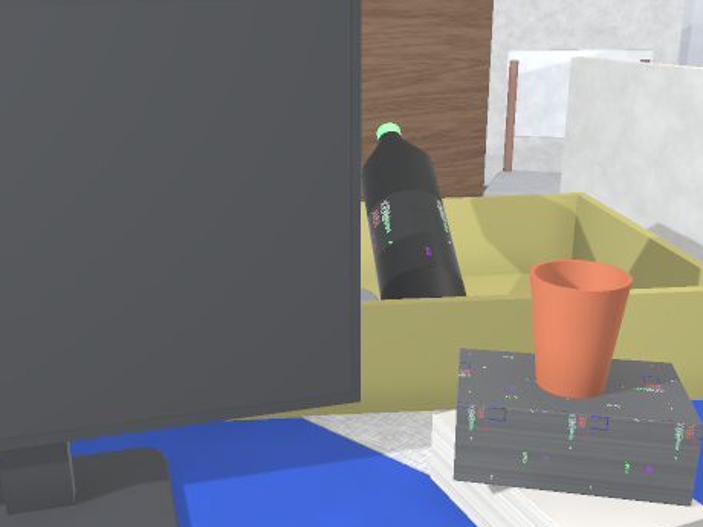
From the lens, the cup at x=576, y=324 is about 56.1 cm away.
In camera coordinates, the box at x=576, y=436 has a depth of 57.1 cm.
The distance from the camera to the spot at x=271, y=136 is 58.9 cm.
The bottle at x=408, y=222 appears at a camera distance of 86.6 cm.
The segment joining the bottle at x=408, y=222 and the cup at x=576, y=324 has a length of 33.0 cm.
A straight line from the box at x=576, y=436 to the spot at x=505, y=249 would be 64.6 cm long.
From the spot at x=165, y=261 to the spot at x=12, y=304 it is 11.8 cm.
The camera's distance to the spot at x=165, y=261 comes out to 59.4 cm.
